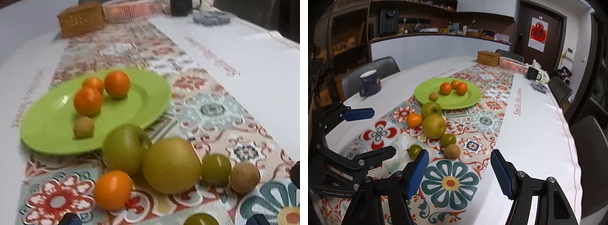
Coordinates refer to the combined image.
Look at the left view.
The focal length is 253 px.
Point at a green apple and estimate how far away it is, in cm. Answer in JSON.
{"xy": [126, 149], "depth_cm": 22.6}
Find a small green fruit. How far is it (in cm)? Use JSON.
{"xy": [216, 170], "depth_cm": 22.2}
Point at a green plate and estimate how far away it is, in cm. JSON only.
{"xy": [44, 126], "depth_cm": 33.1}
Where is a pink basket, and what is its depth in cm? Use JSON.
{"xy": [130, 9], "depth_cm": 84.6}
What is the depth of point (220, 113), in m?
0.324
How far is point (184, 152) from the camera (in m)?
0.208
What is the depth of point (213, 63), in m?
0.458
